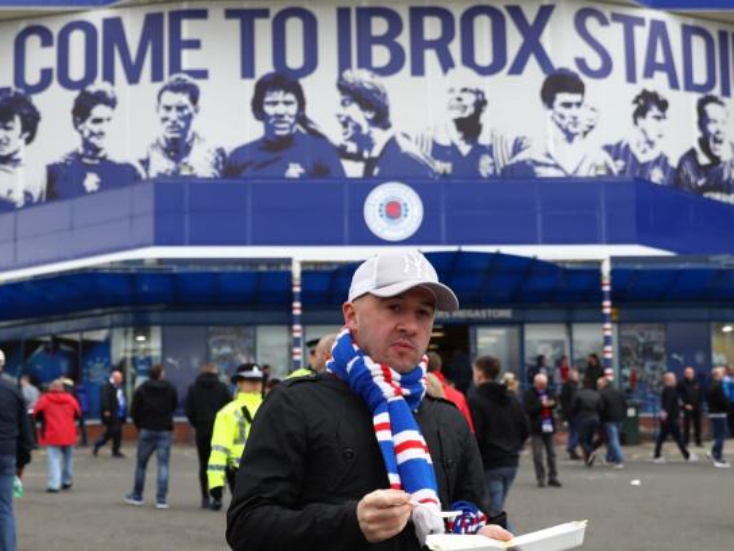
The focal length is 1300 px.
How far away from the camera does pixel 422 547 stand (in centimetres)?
308

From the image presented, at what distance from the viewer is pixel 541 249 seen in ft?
112

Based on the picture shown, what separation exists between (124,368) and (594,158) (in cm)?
1564

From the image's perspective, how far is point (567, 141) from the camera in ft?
128

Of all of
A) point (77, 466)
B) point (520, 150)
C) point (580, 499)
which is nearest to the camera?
point (580, 499)

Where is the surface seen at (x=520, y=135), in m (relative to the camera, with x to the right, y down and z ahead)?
(4.59, -4.18, 39.03)

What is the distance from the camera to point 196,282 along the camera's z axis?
31411 millimetres

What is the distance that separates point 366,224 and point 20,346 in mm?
10036

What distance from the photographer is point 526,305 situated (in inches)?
1333

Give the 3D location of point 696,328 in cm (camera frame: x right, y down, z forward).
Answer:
(866, 140, 3399)

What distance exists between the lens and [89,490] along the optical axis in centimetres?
1796

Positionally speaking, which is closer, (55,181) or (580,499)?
(580,499)

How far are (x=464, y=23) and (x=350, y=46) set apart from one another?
11.6 feet

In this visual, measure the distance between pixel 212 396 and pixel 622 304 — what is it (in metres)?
21.1

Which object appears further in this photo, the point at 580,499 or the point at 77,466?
the point at 77,466

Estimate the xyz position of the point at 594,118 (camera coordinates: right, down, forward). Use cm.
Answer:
(689, -476, 3943)

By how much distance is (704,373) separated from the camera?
3373cm

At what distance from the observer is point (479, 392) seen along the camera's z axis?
11.4m

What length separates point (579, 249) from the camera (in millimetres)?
34210

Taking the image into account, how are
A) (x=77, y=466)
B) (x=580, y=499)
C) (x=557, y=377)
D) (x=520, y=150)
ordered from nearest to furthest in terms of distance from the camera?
1. (x=580, y=499)
2. (x=77, y=466)
3. (x=557, y=377)
4. (x=520, y=150)

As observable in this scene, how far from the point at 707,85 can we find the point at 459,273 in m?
15.0

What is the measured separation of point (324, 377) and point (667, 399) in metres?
21.1

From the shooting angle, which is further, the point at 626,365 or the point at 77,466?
the point at 626,365
